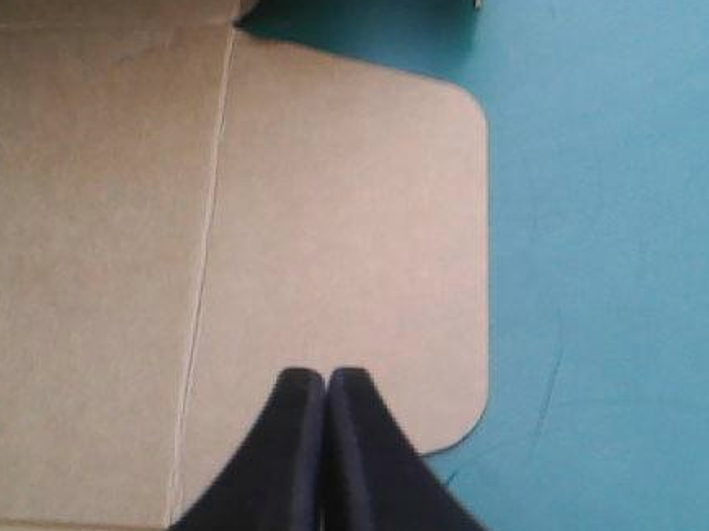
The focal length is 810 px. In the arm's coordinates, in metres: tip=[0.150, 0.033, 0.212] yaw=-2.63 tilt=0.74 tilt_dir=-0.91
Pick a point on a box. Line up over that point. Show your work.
Box: pixel (350, 236)
Spot straight below the gripper: (373, 480)
Offset right in the image ≈ -0.007 m
Offset up in the image ≈ 0.080 m
Image right, in the arm's axes = (cos(yaw), sin(yaw)) = (cos(-2.63), sin(-2.63)) = (-0.872, -0.490)
Image up, in the arm's axes = (-sin(yaw), cos(yaw)) = (0.490, -0.872)
Move = offset right · image right + offset up · image up = -0.007 · (-0.872, -0.490) + 0.080 · (0.490, -0.872) = (0.045, -0.066) m
Goal = tip + move = (0.150, 0.033) + (0.045, -0.066) = (0.195, -0.033) m
Distance to move = √(0.045² + (-0.066)²) = 0.080 m
Already lined up (within 0.02 m)? 0.080 ≥ 0.02, so no
